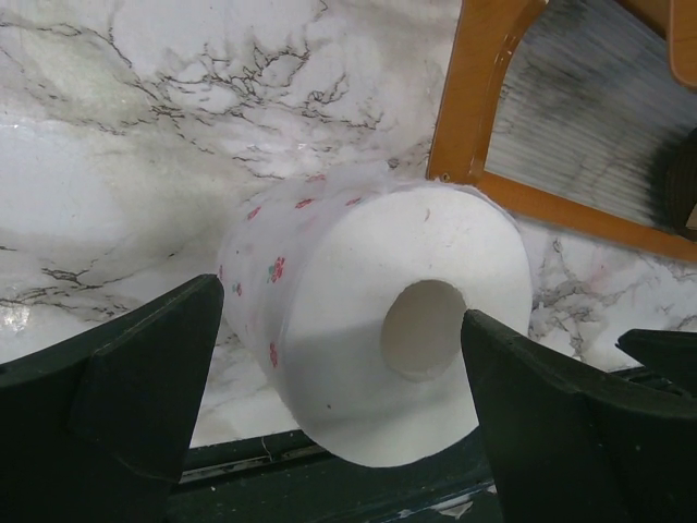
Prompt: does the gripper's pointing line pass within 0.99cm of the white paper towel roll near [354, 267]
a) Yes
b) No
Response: b) No

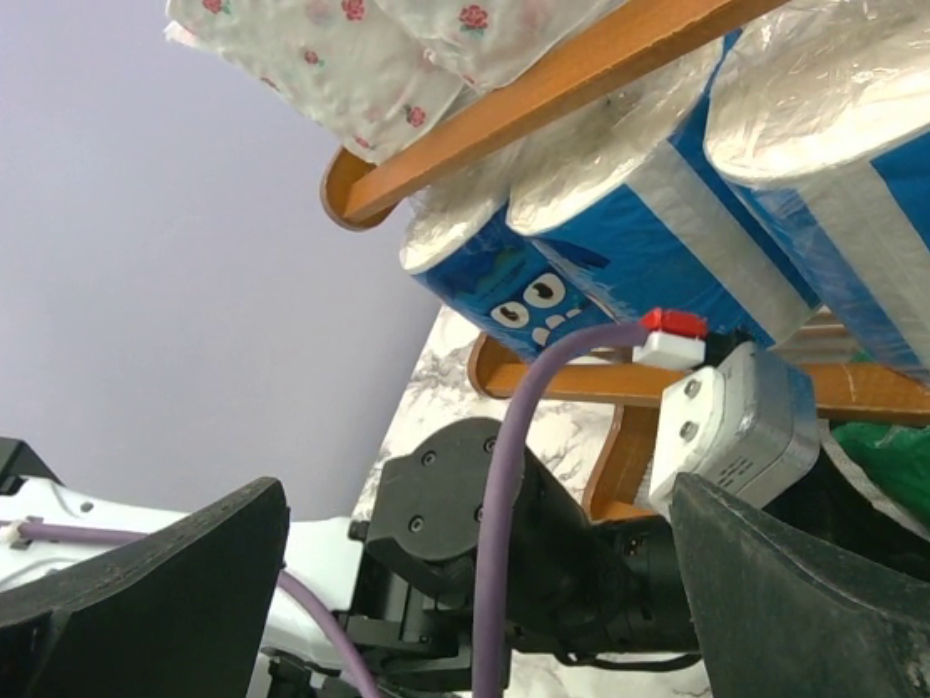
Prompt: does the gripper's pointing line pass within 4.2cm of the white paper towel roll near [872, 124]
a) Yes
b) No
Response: b) No

